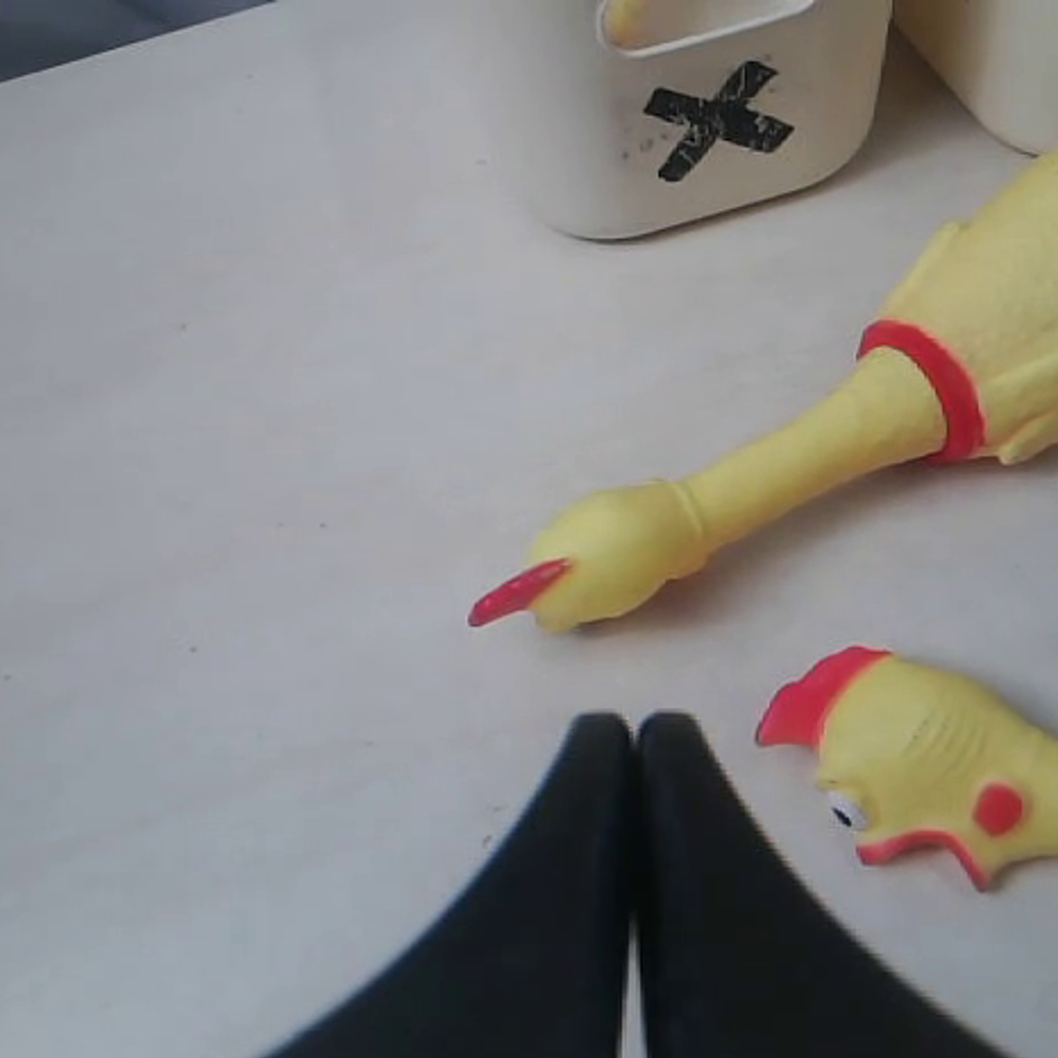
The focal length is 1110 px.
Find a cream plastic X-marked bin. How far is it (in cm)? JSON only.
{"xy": [743, 101], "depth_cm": 41.1}
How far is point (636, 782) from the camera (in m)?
0.098
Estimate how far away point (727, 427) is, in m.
0.410
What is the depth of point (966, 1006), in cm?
30.1
